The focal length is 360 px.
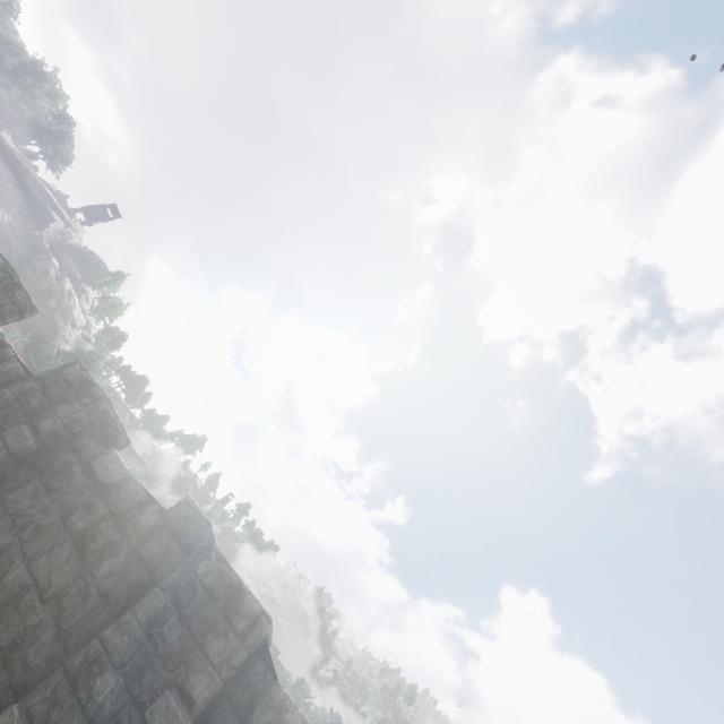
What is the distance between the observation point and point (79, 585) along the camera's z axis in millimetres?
4461

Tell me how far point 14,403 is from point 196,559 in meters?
3.97

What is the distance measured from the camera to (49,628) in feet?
13.6

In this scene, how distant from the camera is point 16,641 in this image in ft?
13.2

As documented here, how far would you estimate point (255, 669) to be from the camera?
418cm

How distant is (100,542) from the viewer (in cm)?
482

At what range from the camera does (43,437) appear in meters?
5.38

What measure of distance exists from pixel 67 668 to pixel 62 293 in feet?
208

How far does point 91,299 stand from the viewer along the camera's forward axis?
2788 inches

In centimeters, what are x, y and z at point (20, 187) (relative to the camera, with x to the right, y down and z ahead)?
(-5241, -2686, 5562)

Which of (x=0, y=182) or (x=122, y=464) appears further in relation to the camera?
(x=0, y=182)

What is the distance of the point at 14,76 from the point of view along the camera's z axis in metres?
61.1

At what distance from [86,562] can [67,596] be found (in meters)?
0.38

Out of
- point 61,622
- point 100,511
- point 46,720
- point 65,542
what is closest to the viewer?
point 46,720

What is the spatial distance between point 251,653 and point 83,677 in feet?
5.33

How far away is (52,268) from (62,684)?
6670 cm

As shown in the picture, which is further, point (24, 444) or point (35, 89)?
point (35, 89)

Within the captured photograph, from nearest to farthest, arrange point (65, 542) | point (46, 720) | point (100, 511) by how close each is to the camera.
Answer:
1. point (46, 720)
2. point (65, 542)
3. point (100, 511)

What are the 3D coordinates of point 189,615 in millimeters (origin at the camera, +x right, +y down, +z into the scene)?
(-1958, 2883, 4109)

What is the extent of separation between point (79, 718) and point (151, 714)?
2.08ft

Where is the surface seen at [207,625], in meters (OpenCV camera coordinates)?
(-1.74, 2.96, 4.08)

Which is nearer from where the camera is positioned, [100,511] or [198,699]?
[198,699]

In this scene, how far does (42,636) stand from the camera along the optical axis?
4078 millimetres
